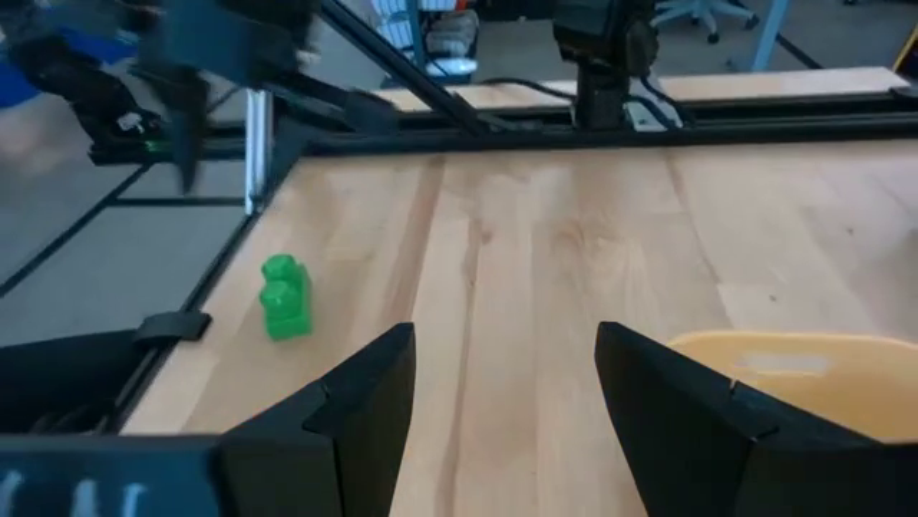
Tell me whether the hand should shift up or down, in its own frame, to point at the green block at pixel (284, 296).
down
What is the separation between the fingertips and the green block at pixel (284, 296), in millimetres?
261 mm
